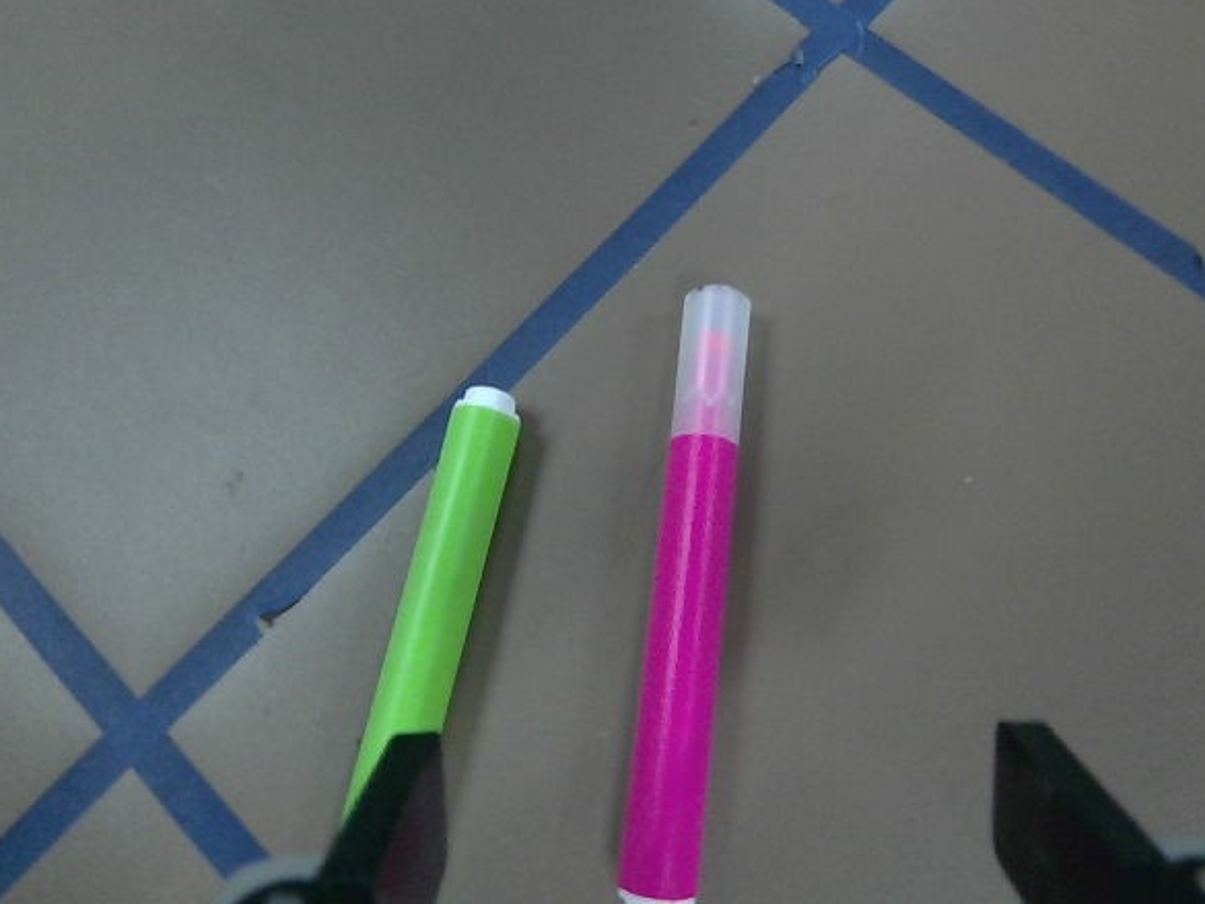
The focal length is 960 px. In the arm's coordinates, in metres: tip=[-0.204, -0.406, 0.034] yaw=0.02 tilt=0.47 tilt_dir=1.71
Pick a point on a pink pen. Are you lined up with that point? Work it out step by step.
Pink pen: at (689, 680)
Going straight down, the gripper lands at: (714, 756)
Gap right in the image ≈ -0.005 m
Gap up in the image ≈ 0.014 m
Image right, in the arm's axes = (cos(yaw), sin(yaw)) = (cos(0.02), sin(0.02)) = (1.000, 0.020)
Image up, in the arm's axes = (-sin(yaw), cos(yaw)) = (-0.020, 1.000)
Move = gap right × image right + gap up × image up = -0.005 × (1.000, 0.020) + 0.014 × (-0.020, 1.000) = (-0.005, 0.014) m
Target = tip + move = (-0.204, -0.406) + (-0.005, 0.014) = (-0.209, -0.392) m
Length of the move = √((-0.005)² + 0.014²) = 0.015 m
Lined up (within 0.02 m)? 0.015 < 0.02, so yes
